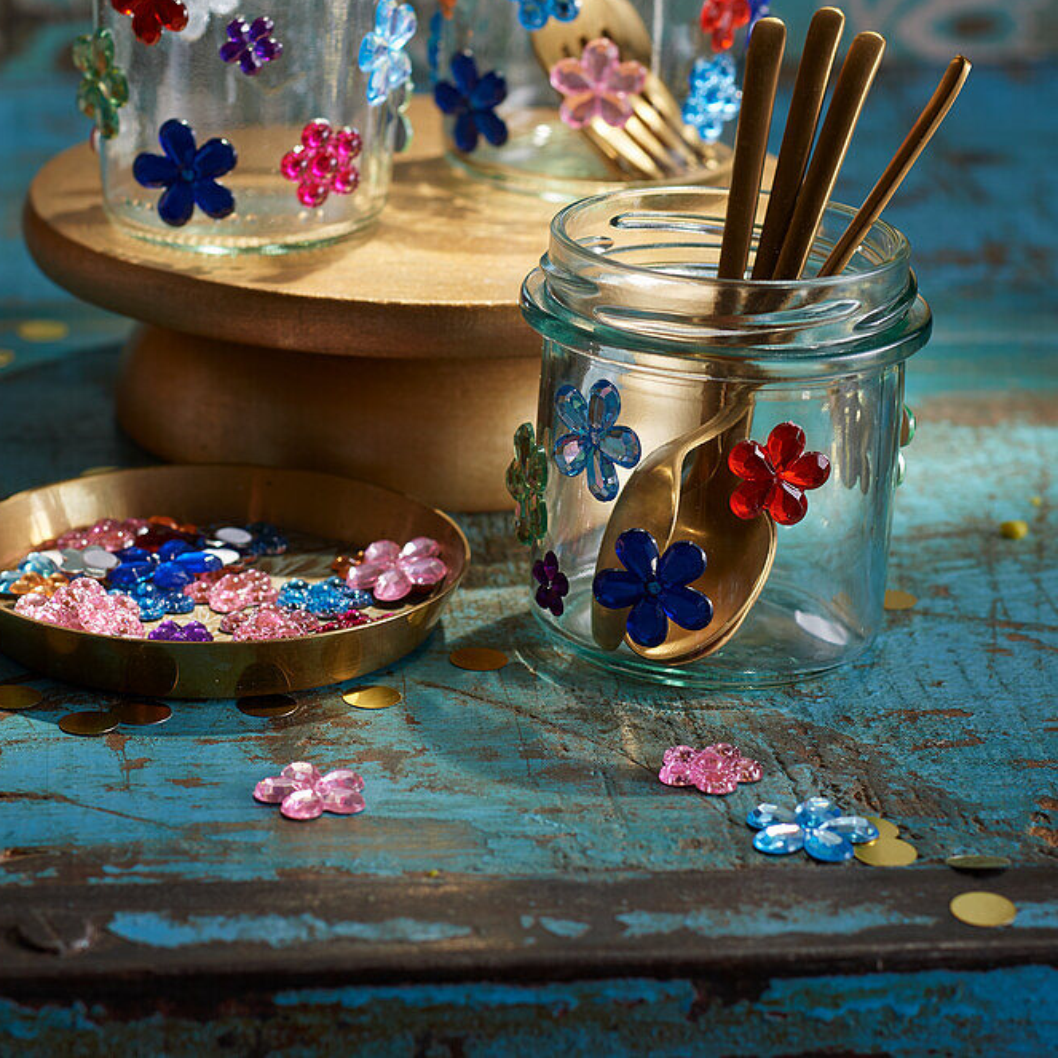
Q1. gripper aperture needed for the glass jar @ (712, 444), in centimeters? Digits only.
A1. 8.7

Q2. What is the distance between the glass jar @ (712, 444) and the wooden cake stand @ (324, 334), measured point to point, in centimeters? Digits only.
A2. 10.5

